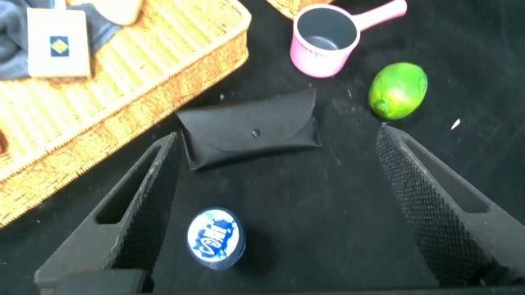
is the lime less than 4 cm across

No

As the camera sees it, how much left or right, up or down, and forward or back does the pink cup near (326,28) need to travel to get to the lime near (398,89)?

6.6 cm right, 10.4 cm down, 7.0 cm back

